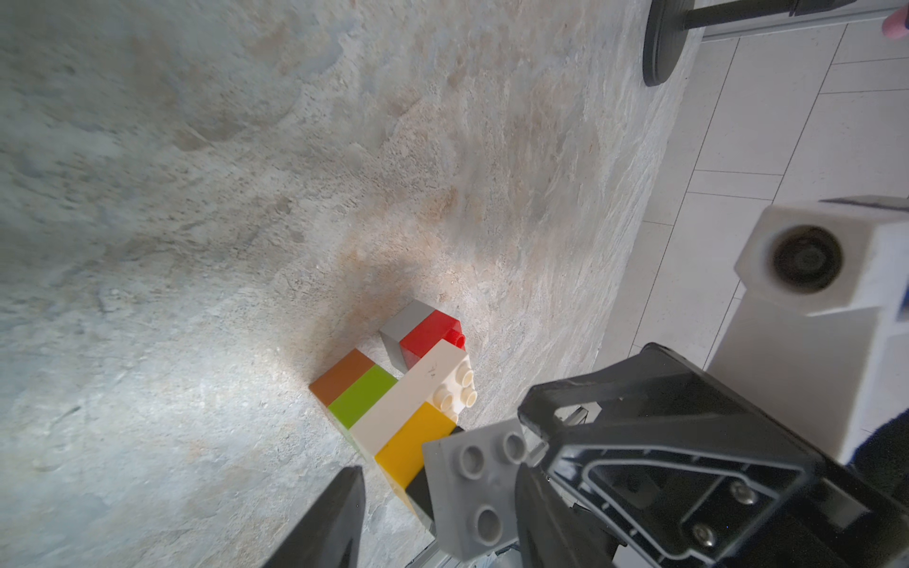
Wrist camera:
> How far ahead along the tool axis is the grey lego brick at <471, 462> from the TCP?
1.0 centimeters
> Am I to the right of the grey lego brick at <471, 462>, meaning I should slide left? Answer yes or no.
no
